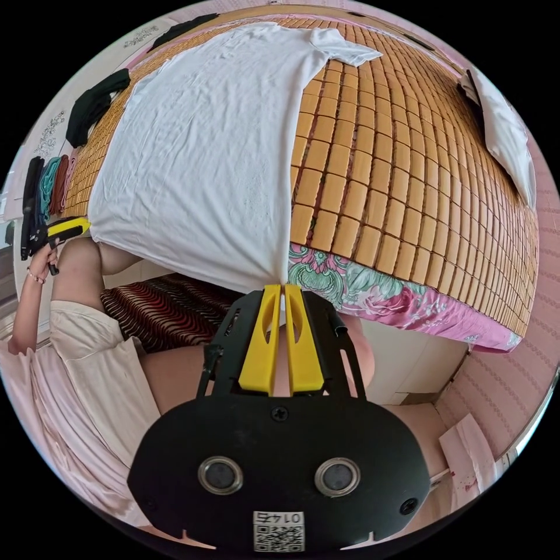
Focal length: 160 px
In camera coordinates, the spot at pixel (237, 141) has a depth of 14.0 cm.
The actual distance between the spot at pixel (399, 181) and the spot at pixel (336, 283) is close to 13.9 cm.
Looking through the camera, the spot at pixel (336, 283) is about 17.2 cm away.
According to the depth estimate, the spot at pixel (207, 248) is 18.2 cm from the camera.
